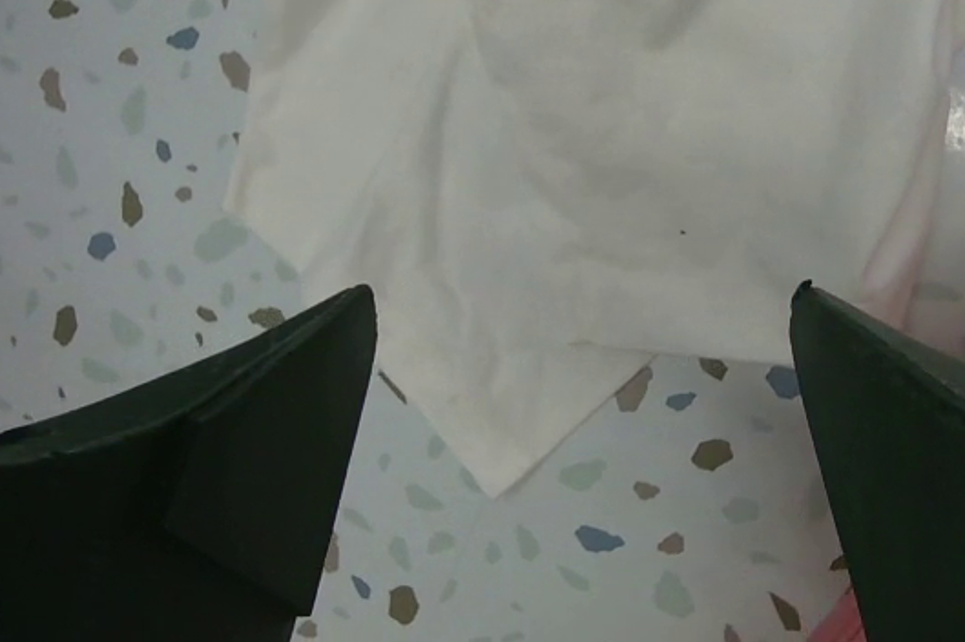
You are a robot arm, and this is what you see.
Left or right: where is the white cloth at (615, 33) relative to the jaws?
Right
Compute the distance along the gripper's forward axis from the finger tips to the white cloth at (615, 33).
139 millimeters
